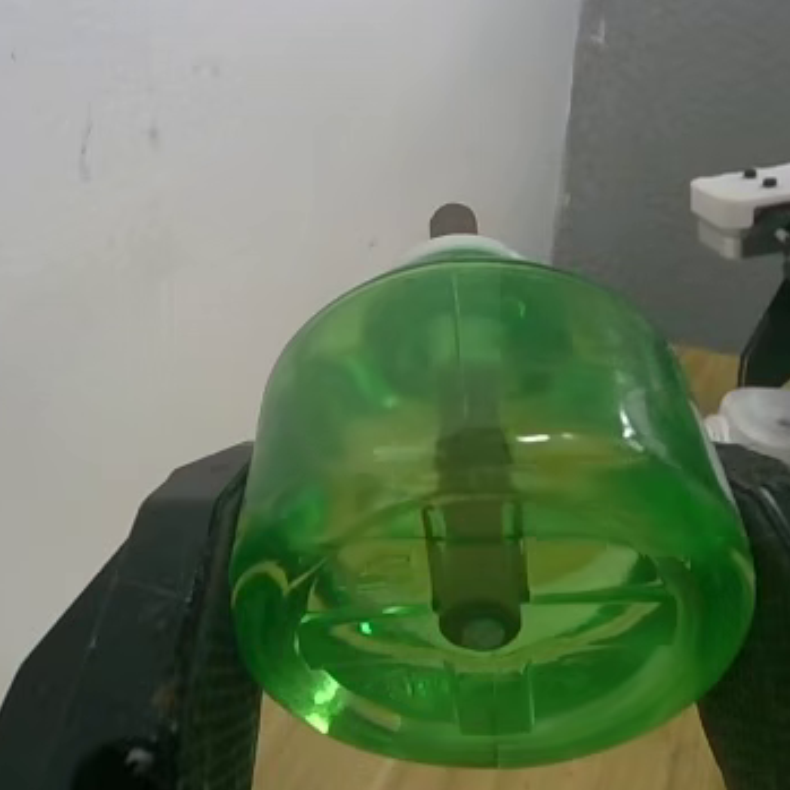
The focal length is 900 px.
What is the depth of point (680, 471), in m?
0.066
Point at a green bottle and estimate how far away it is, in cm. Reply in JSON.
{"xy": [494, 571], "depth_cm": 7.0}
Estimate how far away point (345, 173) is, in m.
0.372
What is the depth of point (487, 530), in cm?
6.8
